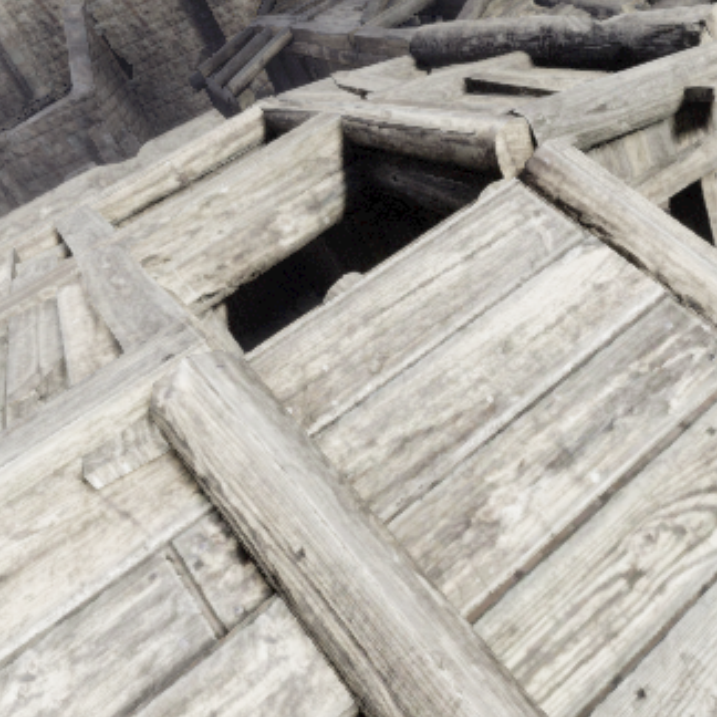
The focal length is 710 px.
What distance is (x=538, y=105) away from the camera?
174 inches

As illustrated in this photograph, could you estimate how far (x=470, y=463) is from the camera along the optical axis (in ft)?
11.1

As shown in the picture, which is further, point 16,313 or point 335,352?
point 16,313

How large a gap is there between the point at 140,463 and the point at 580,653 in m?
2.20

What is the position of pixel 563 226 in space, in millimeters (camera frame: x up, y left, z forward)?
(776, -1211, 3985)

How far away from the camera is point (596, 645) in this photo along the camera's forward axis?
290cm

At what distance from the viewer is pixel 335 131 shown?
6204 mm

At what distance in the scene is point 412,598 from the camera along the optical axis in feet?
9.33

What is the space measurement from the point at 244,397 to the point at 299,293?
8.23 meters

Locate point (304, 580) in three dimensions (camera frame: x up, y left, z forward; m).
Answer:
(-0.89, 0.20, 2.95)

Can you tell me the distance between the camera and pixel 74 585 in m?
3.44

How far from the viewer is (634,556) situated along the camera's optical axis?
3040mm

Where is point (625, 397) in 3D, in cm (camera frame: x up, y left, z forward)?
(-19, -135, 341)

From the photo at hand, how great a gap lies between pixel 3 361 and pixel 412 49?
5993 millimetres

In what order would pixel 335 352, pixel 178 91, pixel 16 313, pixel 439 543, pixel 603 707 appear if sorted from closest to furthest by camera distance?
pixel 603 707 < pixel 439 543 < pixel 335 352 < pixel 16 313 < pixel 178 91

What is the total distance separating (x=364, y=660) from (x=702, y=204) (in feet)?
14.5

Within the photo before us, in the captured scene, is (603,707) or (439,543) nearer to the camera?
(603,707)

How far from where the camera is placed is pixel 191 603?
3.30 meters

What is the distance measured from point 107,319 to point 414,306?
6.40ft

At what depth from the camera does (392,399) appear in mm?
3623

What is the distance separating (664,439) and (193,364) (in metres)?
2.30

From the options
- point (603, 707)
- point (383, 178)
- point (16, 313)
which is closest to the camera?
point (603, 707)
